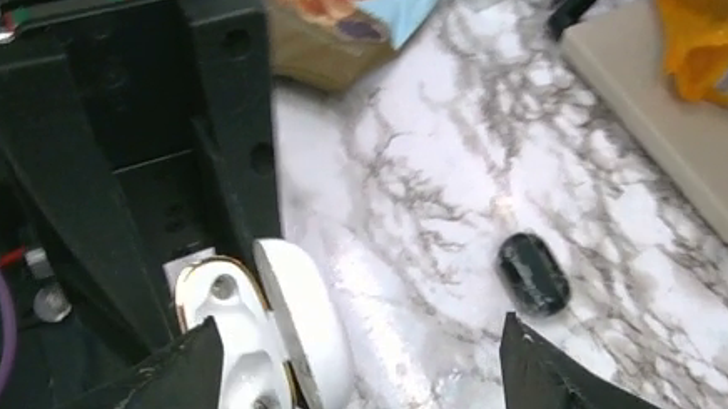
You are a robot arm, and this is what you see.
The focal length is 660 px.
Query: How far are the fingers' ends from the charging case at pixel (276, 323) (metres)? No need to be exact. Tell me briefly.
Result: The charging case at pixel (276, 323) is located 0.04 m from the end effector's fingertips.
